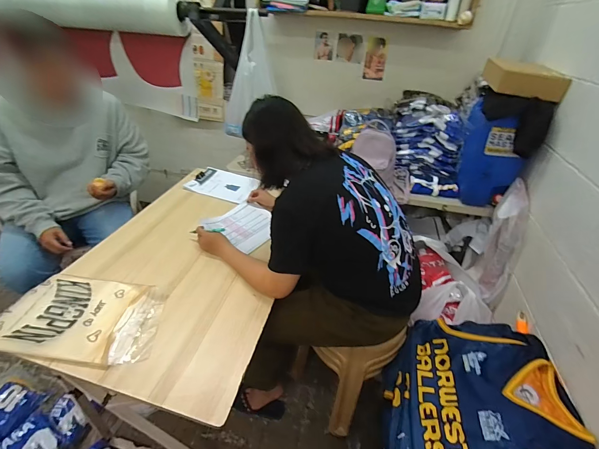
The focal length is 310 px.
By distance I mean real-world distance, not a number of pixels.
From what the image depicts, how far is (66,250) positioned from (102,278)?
1.585ft

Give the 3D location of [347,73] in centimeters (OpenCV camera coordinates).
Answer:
(25.3, -79.2, 159.8)

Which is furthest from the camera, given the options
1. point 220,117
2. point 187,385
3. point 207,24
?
point 220,117

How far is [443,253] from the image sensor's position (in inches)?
50.56

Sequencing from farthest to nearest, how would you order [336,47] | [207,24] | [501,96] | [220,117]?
1. [220,117]
2. [336,47]
3. [207,24]
4. [501,96]

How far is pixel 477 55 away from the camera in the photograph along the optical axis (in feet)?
4.781

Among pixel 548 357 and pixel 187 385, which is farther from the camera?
pixel 548 357

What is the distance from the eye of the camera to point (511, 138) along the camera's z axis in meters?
1.075

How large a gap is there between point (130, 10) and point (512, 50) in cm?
167.7

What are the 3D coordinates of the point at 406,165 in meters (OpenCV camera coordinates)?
(0.486, -0.265, 1.384)

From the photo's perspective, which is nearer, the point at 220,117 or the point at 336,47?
the point at 336,47

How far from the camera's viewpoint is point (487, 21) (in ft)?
4.536

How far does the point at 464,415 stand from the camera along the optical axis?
762mm

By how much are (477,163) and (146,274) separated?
1231mm

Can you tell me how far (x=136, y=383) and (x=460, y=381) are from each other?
0.825 meters

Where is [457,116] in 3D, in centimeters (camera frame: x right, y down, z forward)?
(69.2, -47.5, 133.8)

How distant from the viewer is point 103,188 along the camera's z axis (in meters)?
1.164

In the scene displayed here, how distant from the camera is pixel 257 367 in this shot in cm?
105.9

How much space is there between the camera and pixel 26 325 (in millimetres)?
703

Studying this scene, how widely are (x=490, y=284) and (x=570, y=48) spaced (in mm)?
831

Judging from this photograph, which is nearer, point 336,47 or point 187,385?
point 187,385

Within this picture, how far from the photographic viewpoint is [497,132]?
1.083 meters

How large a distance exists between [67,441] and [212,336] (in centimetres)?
80.6
